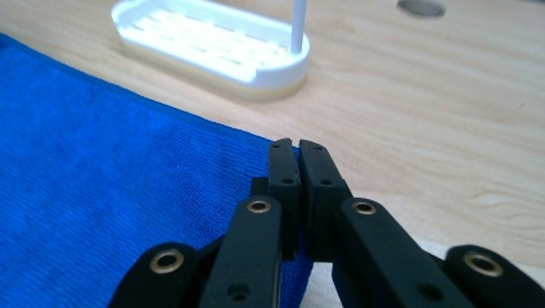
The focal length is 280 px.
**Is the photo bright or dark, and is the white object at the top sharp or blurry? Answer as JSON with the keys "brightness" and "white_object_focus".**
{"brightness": "bright", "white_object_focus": "blurry"}

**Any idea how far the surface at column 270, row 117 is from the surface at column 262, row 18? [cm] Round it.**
about 9 cm

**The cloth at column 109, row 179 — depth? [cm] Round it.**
about 14 cm

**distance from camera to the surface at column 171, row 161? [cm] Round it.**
about 15 cm

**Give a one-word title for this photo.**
Gripper

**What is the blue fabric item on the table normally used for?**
A cloth like this is normally used for wiping or drying things.

